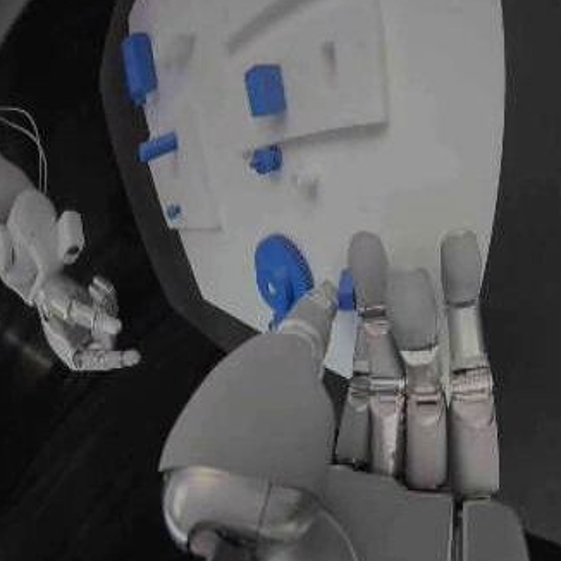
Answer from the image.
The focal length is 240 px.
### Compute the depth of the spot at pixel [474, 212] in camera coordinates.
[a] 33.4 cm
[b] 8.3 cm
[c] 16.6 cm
b

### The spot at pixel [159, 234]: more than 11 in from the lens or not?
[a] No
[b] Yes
b

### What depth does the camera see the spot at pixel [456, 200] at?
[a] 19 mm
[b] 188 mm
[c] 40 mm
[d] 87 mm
d

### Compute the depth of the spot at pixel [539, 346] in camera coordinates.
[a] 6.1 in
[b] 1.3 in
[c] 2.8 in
c

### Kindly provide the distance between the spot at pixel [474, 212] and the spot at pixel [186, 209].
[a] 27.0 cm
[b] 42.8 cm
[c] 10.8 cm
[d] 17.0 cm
a

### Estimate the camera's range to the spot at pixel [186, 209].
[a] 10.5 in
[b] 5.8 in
a

